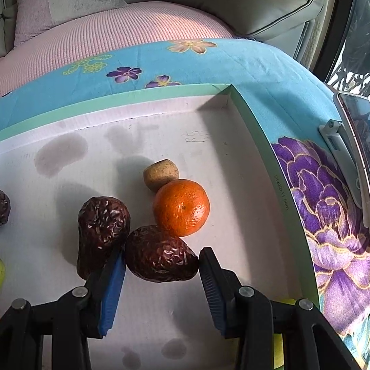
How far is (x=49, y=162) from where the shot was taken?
167 mm

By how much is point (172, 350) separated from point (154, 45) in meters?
0.40

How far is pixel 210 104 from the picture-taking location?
7.82 inches

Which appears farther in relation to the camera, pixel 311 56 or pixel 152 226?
pixel 311 56

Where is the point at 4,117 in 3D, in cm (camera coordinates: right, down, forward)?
(-26.4, -11.0, 21.2)

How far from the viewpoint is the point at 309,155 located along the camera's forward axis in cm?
17.8

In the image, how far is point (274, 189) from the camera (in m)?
0.15

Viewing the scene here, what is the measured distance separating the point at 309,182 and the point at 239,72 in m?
0.18

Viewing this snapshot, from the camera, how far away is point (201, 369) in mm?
97

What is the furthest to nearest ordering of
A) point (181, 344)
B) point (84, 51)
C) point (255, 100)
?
point (84, 51) → point (255, 100) → point (181, 344)

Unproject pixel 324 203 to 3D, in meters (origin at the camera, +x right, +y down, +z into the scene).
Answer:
(0.124, 0.014, 0.154)

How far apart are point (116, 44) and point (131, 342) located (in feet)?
1.47

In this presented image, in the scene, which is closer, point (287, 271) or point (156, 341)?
point (156, 341)

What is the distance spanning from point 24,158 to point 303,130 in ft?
0.99

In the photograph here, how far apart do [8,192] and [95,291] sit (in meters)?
0.16

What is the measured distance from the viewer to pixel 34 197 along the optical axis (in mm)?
149

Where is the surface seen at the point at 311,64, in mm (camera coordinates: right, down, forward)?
(583, -541, 691)

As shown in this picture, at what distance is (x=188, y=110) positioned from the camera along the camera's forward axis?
20.0 cm

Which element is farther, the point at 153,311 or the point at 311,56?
the point at 311,56

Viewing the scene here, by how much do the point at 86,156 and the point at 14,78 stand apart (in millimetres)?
353

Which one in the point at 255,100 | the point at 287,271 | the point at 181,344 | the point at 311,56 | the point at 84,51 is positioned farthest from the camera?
the point at 311,56

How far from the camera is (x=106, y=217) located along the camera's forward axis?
114 millimetres

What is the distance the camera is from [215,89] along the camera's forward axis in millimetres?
185
